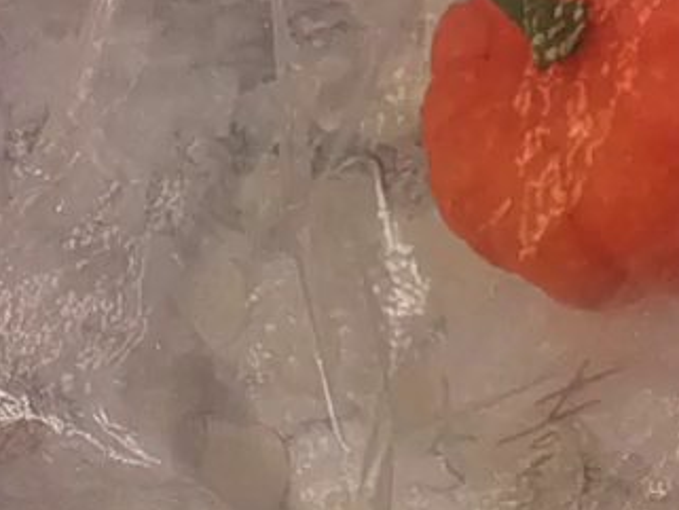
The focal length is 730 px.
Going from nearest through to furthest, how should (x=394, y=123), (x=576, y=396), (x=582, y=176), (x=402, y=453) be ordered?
(x=582, y=176), (x=576, y=396), (x=402, y=453), (x=394, y=123)

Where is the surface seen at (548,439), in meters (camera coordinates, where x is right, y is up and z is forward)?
(0.048, -0.042, 0.159)

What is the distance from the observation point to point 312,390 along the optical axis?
0.21 m

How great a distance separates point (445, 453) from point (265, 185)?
112 mm

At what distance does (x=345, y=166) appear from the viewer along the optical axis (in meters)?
0.22

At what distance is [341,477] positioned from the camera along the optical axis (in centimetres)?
19.7

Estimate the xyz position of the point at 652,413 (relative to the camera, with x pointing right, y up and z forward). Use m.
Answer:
(0.067, -0.034, 0.144)

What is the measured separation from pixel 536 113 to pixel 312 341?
0.12m

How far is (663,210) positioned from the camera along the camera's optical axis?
0.353 ft

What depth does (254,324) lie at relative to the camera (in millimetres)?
234

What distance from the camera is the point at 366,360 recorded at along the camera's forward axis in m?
0.20

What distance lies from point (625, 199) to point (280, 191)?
0.15 m

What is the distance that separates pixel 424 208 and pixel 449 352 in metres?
0.04

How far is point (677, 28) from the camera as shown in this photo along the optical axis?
0.342ft

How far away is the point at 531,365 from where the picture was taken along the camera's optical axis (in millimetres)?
167

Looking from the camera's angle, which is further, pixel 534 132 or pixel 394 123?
pixel 394 123

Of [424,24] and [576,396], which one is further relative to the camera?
[424,24]

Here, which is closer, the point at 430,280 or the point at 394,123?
the point at 430,280

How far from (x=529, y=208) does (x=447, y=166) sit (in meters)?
0.02

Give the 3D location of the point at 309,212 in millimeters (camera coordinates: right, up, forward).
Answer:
(-9, 13, 229)

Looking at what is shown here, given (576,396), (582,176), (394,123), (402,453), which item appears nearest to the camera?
(582,176)

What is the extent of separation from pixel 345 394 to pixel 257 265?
58mm

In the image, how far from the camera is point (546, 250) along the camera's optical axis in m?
0.12
